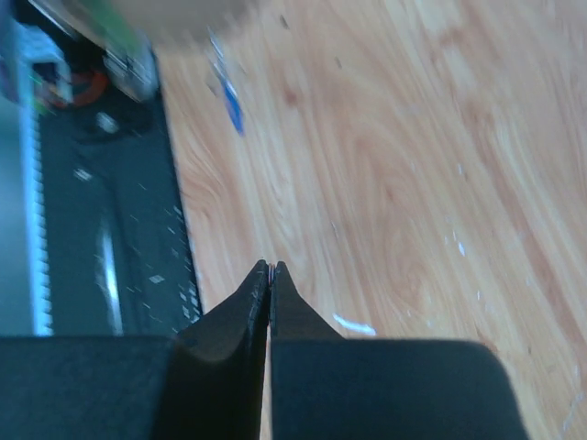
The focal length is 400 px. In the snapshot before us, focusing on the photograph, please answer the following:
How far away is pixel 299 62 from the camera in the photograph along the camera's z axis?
0.38 meters

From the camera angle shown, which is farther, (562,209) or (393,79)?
(393,79)

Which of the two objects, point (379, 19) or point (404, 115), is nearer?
point (404, 115)

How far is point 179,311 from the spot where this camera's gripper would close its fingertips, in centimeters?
18.9

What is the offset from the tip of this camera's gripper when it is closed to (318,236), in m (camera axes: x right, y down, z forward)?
(0.029, -0.006, 0.177)

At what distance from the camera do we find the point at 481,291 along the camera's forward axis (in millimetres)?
308

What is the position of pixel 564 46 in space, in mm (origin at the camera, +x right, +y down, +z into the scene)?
(256, -164, 372)

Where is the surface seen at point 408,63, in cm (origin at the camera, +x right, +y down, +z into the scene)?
(10.9, -14.8, 37.2)

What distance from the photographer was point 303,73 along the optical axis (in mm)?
373

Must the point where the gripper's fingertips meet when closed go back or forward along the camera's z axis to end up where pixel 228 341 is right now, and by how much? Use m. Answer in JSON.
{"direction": "back", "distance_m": 0.073}

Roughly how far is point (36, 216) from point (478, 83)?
41.2 centimetres

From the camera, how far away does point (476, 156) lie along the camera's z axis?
1.122ft

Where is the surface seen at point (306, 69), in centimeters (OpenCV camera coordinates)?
(1.3, -14.4, 37.5)

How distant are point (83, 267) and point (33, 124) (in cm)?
15.3

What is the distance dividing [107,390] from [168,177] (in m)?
0.33

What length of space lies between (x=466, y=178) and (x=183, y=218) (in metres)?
0.24

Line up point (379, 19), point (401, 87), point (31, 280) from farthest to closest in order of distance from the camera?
1. point (379, 19)
2. point (401, 87)
3. point (31, 280)

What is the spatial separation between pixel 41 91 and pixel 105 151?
0.326 feet

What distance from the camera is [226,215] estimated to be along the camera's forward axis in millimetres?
333

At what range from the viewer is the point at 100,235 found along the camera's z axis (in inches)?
12.92

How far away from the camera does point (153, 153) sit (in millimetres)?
352

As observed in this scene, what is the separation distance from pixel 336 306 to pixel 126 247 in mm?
179

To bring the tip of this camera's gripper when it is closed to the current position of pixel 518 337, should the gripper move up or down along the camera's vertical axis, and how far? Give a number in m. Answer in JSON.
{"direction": "down", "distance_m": 0.070}

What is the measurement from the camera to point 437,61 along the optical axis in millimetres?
372

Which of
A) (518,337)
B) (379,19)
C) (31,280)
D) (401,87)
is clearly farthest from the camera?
(379,19)

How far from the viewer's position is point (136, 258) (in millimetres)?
324

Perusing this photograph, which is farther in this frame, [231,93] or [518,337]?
[231,93]
